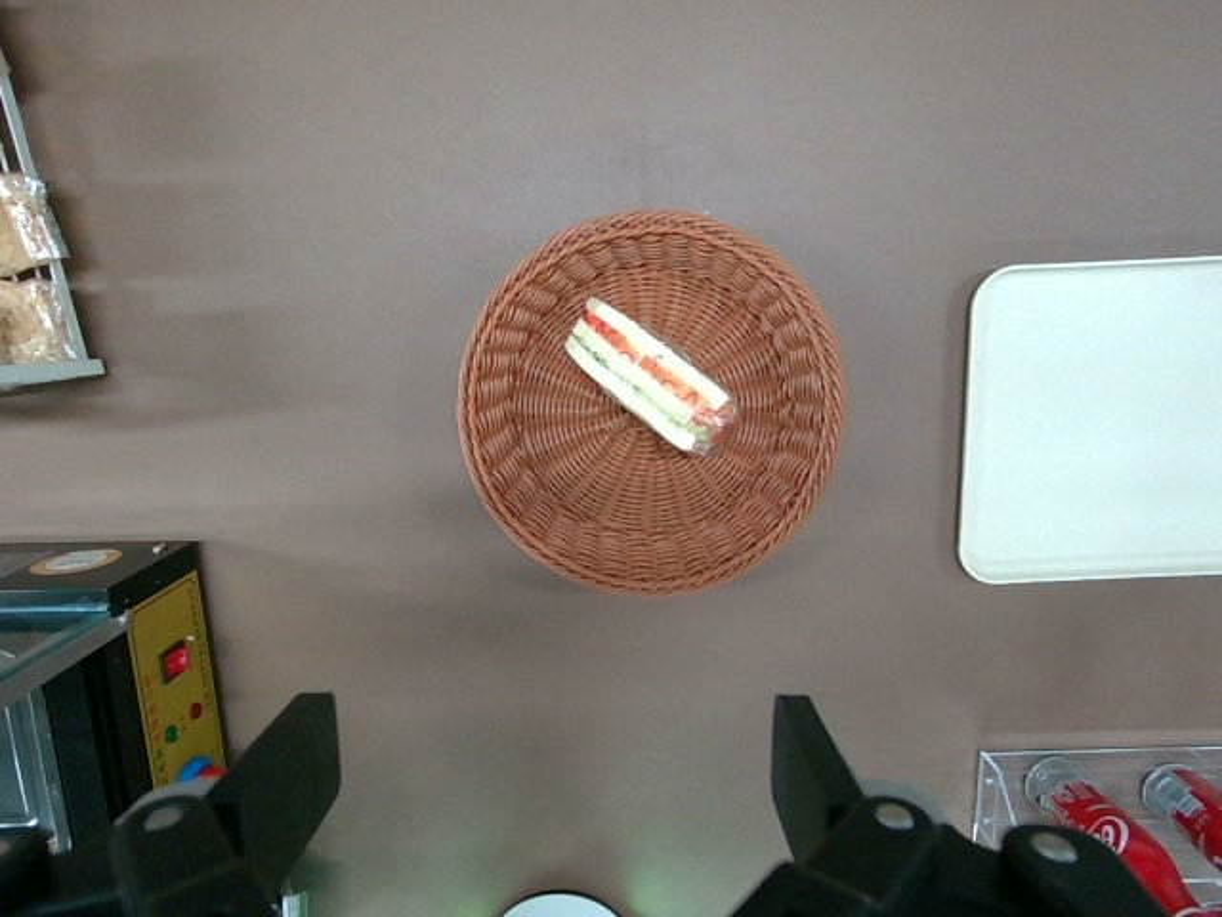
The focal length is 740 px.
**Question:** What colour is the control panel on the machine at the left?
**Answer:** Yellow

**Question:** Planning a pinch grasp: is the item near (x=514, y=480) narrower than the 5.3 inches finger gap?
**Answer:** no

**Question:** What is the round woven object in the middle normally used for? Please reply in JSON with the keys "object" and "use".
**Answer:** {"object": "wicker basket", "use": "holding or serving food and other small items"}

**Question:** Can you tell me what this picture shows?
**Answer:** A wrapped sandwich lies in a round wicker basket on a grey-brown surface, with a white tray, red-labelled bottles, a rack of packaged food and a black and yellow machine around it, and dark gripper fingers at the bottom.

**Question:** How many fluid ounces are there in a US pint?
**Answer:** There are 16 US fluid ounces in a US pint.

